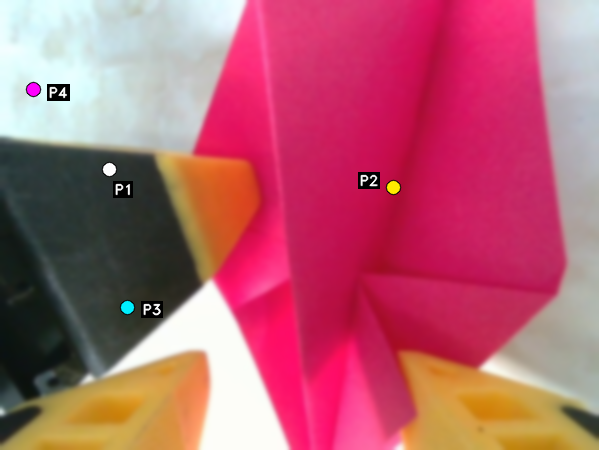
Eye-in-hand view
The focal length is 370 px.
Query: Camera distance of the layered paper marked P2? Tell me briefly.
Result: The distance between the lens and the layered paper marked P2 is 100 mm.
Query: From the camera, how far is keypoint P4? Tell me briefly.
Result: The distance from the camera to keypoint P4 is 201 mm.
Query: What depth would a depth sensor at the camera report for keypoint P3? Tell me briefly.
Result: Looking through the camera, keypoint P3 is about 80 mm away.
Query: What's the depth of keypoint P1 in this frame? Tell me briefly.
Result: Keypoint P1 is at a depth of 74 mm.
